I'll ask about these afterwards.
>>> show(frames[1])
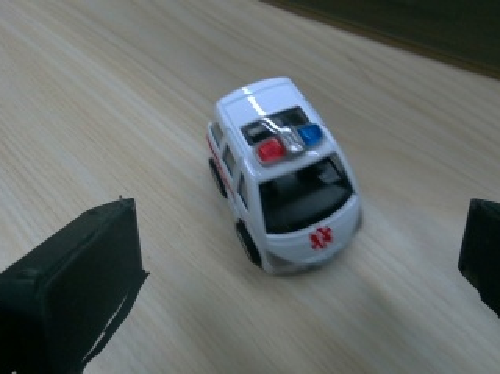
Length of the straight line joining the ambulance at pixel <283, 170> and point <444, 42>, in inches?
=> It's about 5.4 in.
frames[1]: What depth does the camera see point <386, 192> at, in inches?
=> Estimated at 5.4 in.
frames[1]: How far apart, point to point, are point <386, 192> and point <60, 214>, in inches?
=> It comes to 5.2 in.
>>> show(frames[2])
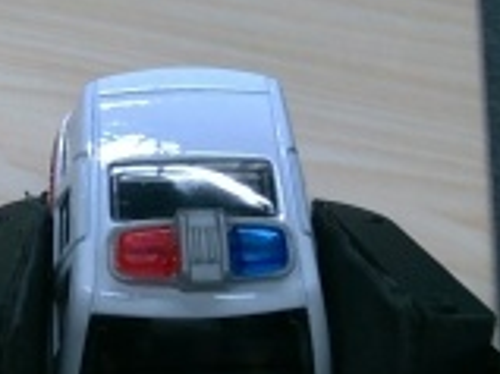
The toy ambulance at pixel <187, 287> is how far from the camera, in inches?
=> It's about 3.1 in away.
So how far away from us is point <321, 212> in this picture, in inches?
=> It's about 3.8 in away.
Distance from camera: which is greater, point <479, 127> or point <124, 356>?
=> It's point <479, 127>.
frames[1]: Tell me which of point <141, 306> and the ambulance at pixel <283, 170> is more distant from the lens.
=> Point <141, 306> is further away.
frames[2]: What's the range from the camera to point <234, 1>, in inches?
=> Estimated at 7.4 in.
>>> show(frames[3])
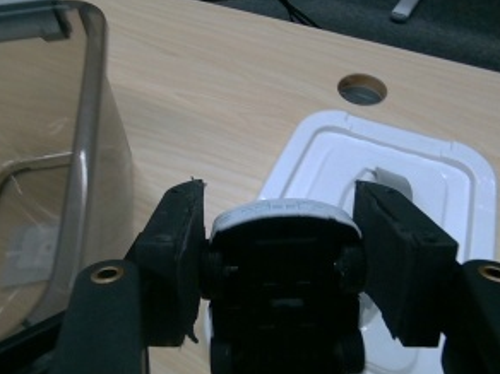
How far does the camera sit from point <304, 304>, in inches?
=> Roughly 3.6 in from the viewpoint.
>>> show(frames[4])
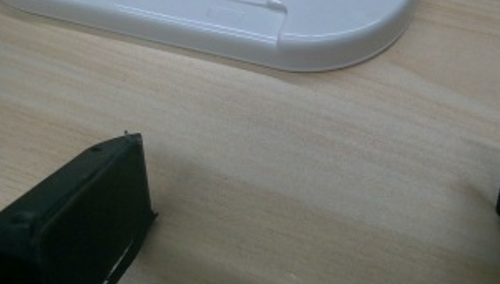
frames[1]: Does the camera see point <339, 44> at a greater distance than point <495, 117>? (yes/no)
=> yes
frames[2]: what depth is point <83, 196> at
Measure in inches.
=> It's about 3.2 in away.
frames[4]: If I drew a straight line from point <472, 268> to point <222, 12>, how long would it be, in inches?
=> They're about 4.0 in apart.
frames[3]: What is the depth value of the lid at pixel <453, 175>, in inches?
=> Close to 12.0 in.
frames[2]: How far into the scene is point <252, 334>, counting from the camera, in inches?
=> Looks like 3.2 in.
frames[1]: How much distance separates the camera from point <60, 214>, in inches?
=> It's 5.4 in away.
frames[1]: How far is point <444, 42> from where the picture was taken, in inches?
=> 6.8 in from the camera.
